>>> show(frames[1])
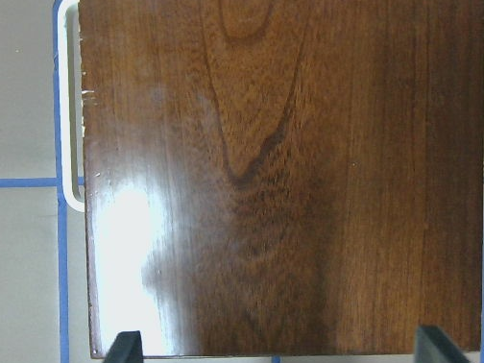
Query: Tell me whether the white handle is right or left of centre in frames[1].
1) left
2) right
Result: 1
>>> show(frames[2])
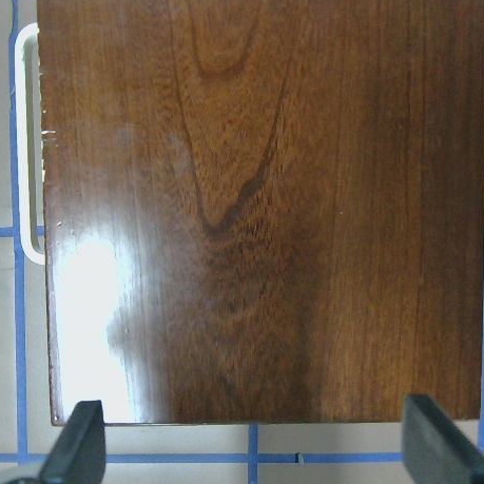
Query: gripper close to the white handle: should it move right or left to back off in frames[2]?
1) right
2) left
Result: 1
